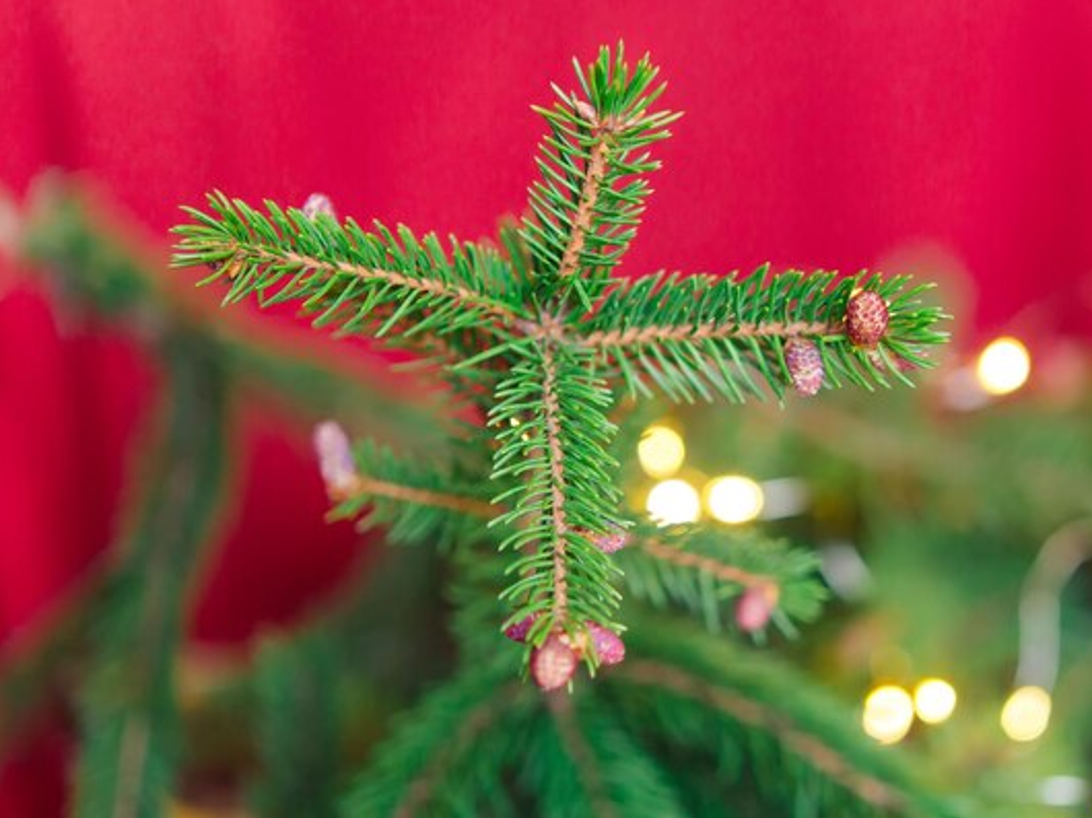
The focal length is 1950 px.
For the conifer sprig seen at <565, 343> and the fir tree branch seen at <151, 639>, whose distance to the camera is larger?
The fir tree branch.
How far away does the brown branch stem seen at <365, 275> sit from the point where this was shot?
46cm.
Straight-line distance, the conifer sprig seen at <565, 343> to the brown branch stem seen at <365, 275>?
5cm.
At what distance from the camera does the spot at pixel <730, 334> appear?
46cm.
